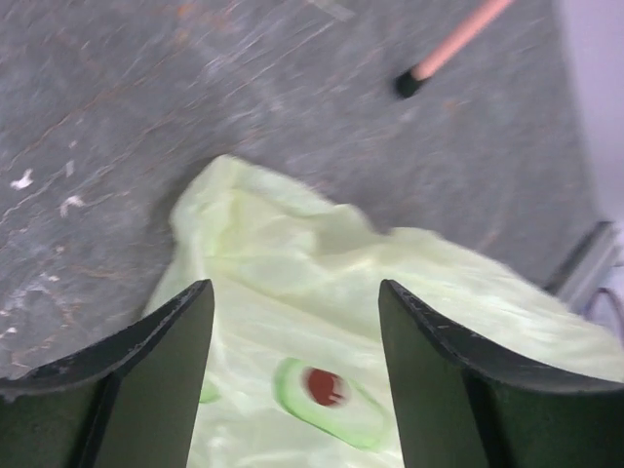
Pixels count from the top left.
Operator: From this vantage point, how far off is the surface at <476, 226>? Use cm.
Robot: 43.9 cm.
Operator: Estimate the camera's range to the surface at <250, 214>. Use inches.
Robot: 9.9 in.
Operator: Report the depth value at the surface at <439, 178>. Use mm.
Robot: 401 mm.
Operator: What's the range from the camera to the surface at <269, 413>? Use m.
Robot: 0.229 m.
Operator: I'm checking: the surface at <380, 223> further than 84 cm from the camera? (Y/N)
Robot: N.
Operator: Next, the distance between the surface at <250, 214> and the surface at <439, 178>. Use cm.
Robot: 21.9 cm.
